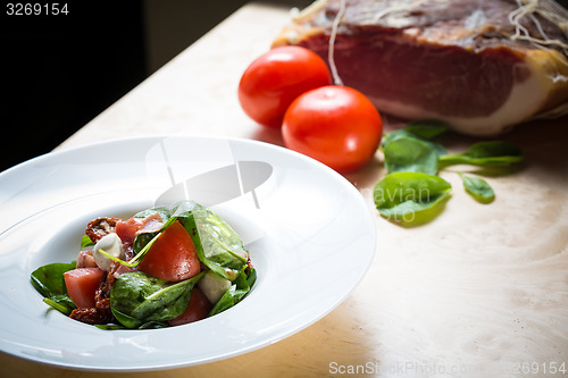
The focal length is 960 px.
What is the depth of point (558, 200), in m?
0.76
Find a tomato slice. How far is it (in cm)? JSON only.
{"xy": [172, 255], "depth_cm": 56.7}
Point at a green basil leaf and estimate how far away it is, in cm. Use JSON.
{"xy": [206, 236], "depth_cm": 57.3}
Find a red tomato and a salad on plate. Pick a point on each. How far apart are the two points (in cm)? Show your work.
Red tomato: at (333, 127), depth ≈ 77.7 cm
Salad on plate: at (151, 269), depth ≈ 56.7 cm
Difference in the image plane ≈ 15.4 cm
Depth difference = 77.7 - 56.7 = 21.0 cm
Total distance = √(difference in the image plane² + depth difference²) = √(15.4² + 21.0²) = 26.0 cm
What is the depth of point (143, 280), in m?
0.56
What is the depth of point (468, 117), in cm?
87.9
